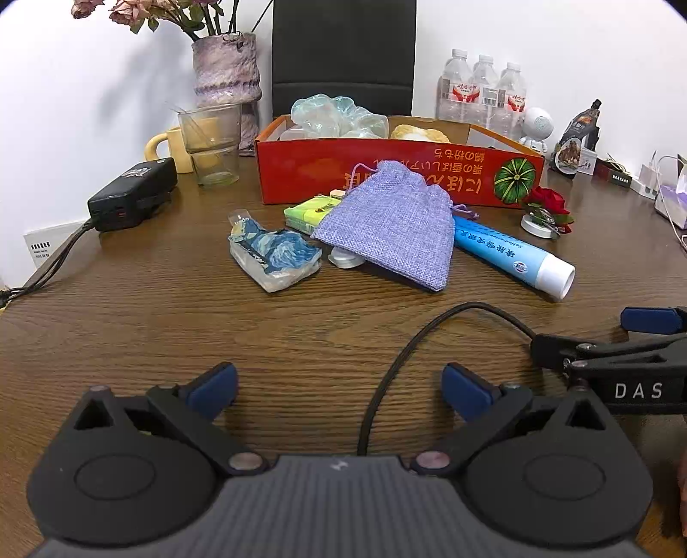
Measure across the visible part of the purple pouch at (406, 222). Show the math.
True size ~ 9.4 cm
Opposite edges: (345, 195), (453, 243)
Size in pixels = sqrt((453 - 345)**2 + (243 - 195)**2) = 118 px
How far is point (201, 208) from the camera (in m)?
0.327
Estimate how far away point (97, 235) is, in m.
0.290
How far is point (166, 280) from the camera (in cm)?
22.0
